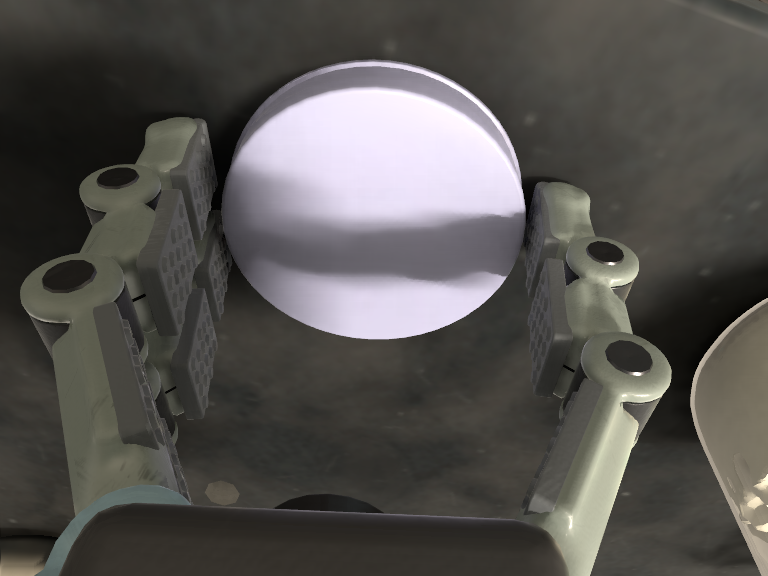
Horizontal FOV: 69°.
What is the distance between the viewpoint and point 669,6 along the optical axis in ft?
0.382

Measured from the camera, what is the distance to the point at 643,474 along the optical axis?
234 mm

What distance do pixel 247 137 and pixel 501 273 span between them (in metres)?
0.071

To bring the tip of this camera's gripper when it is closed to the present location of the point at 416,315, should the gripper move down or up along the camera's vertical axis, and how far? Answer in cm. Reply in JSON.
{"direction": "down", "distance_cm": 2.6}

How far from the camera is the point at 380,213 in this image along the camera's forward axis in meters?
0.135

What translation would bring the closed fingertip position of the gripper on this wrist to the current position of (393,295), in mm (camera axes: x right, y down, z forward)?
(5, 21, 8)

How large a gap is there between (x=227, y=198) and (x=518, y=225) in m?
0.070

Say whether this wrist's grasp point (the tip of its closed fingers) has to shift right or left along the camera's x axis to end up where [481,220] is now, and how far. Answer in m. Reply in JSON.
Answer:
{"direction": "right", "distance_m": 0.026}

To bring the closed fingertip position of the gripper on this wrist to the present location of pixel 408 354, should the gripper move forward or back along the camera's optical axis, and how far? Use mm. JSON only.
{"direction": "forward", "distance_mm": 45}

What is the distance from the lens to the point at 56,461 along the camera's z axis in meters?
0.240

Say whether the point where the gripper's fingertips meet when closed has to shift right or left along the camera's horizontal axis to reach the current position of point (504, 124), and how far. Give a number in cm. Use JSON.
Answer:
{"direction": "right", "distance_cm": 3.1}

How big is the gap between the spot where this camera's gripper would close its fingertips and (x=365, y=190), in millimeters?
15

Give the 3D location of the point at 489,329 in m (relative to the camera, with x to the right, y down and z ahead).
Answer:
(0.034, 0.013, 0.180)

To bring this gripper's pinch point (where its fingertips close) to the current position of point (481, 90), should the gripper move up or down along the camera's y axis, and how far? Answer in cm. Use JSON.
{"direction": "up", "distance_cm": 2.7}

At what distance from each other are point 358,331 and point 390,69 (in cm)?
7.2

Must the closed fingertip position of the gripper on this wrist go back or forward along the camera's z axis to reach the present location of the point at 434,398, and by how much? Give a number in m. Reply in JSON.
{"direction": "forward", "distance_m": 0.060}

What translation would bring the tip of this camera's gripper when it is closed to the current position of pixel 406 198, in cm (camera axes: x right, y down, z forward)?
(0.8, -0.3, -1.3)

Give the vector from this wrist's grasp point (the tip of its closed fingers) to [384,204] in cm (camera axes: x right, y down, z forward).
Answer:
(0.3, -0.1, -1.1)

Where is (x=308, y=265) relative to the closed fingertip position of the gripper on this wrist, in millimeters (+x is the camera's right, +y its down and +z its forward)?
(-17, 13, 2)

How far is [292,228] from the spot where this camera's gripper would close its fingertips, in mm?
21
